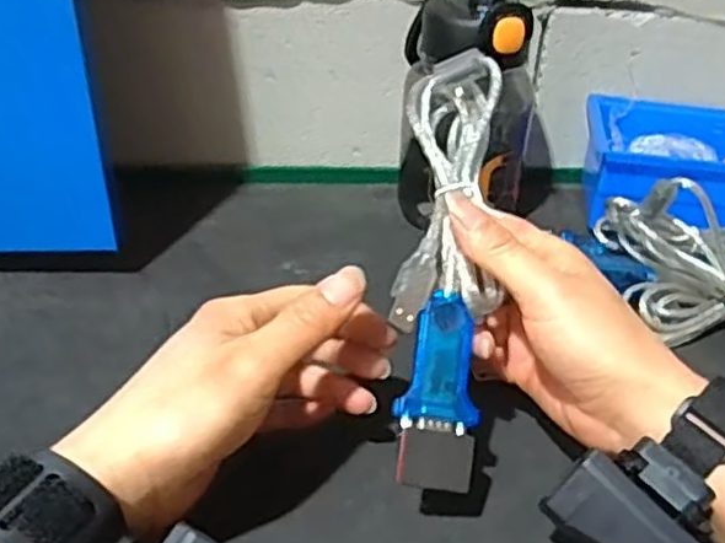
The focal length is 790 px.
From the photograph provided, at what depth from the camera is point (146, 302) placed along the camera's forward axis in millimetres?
491

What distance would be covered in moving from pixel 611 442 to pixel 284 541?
148 millimetres

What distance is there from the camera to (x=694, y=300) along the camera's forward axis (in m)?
0.480

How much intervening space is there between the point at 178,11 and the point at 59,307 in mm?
224

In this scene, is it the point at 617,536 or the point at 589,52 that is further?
the point at 589,52

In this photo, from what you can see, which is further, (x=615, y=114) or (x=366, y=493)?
(x=615, y=114)

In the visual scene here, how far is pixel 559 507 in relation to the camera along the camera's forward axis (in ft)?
0.959

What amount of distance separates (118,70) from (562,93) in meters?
0.326

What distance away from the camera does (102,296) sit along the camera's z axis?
1.627 ft

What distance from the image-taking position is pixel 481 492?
0.365 metres

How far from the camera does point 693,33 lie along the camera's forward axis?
610 millimetres

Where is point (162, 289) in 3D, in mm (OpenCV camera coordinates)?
(-121, 12, 500)

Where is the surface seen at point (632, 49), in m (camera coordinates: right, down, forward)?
(0.208, -0.171, 0.607)

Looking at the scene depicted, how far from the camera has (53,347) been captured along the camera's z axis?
45.9cm

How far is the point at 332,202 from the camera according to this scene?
0.611 m

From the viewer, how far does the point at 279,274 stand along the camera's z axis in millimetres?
527

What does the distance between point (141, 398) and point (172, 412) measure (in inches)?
0.50

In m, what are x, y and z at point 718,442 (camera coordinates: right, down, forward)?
(0.139, 0.067, 0.294)

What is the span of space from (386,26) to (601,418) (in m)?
0.360

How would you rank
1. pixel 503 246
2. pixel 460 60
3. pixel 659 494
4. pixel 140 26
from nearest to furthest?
pixel 659 494, pixel 503 246, pixel 460 60, pixel 140 26

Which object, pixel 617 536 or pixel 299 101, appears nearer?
pixel 617 536

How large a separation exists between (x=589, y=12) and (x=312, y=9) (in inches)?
8.02

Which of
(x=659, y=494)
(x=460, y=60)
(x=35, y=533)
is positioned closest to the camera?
(x=35, y=533)
